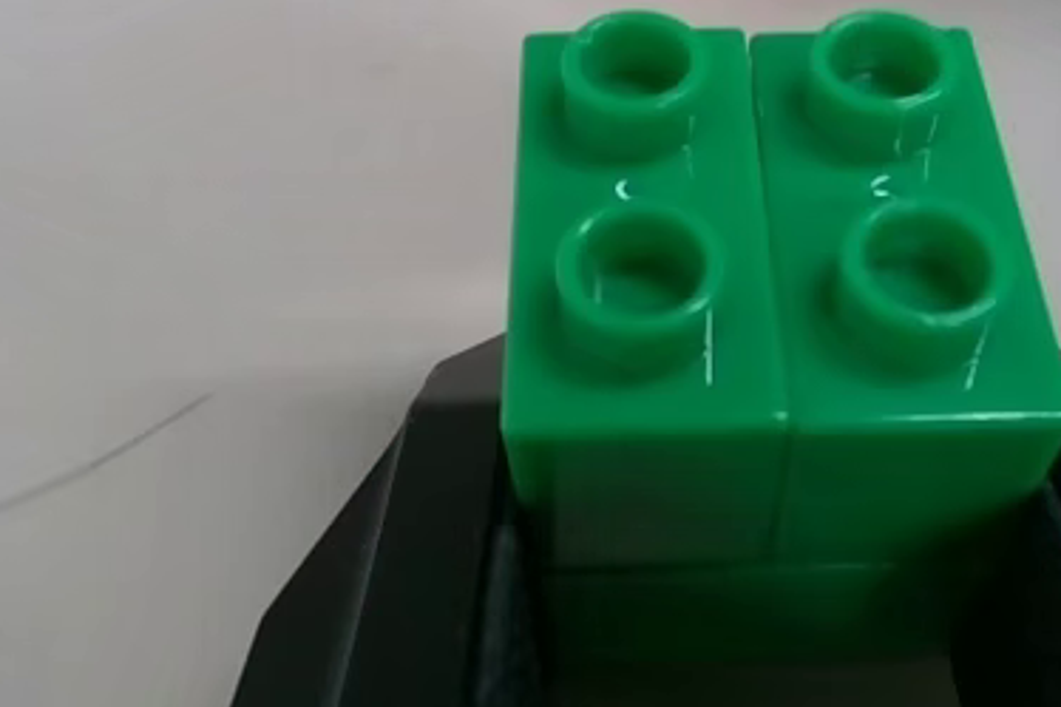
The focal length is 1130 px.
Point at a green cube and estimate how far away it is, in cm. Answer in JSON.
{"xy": [642, 396], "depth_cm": 6.6}
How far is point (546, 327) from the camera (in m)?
0.07
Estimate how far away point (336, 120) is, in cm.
12.6
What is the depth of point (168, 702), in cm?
8.7
